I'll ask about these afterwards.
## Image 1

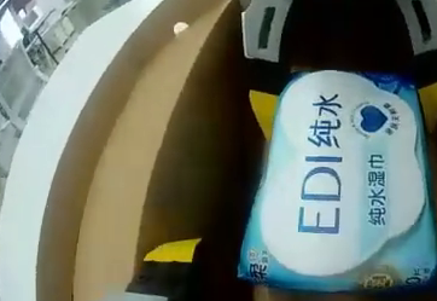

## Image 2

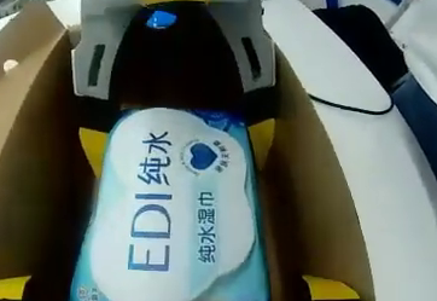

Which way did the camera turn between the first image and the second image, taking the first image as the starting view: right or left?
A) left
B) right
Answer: B)
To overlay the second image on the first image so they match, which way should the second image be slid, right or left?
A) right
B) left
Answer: A)
